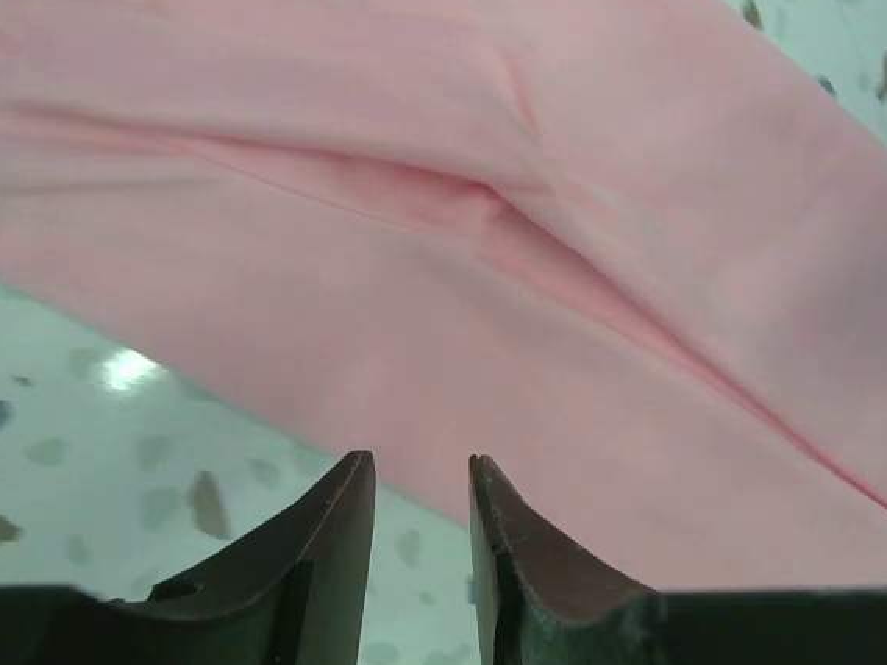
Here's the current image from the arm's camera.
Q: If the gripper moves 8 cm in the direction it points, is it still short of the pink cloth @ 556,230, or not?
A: yes
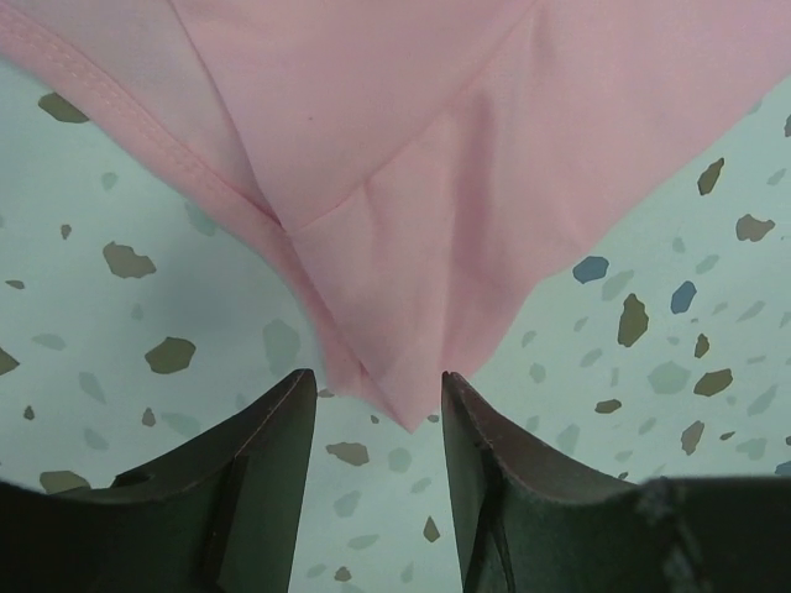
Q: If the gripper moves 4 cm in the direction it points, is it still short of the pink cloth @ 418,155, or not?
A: yes
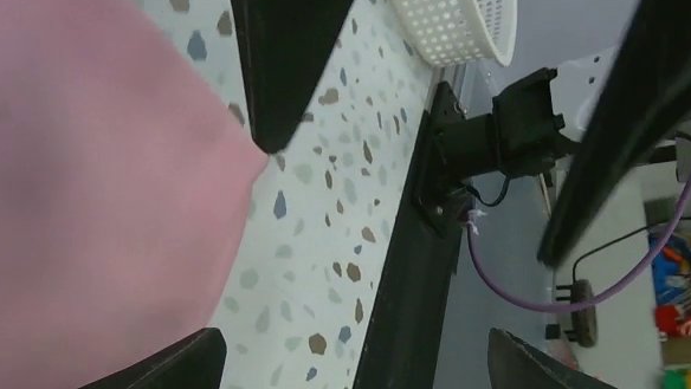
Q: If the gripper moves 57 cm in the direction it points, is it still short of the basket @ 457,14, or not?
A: no
